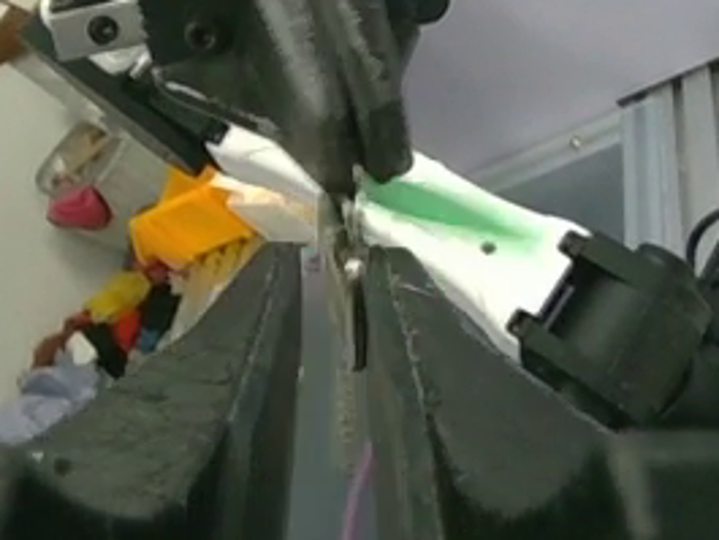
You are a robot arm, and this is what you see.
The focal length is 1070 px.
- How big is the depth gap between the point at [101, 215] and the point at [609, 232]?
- 209.6 cm.
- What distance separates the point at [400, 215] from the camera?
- 53.6 cm.
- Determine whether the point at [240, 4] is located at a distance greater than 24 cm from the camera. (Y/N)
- N.
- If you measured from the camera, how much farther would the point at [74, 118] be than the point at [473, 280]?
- 252.3 cm.
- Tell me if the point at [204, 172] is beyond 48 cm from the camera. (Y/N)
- Y.
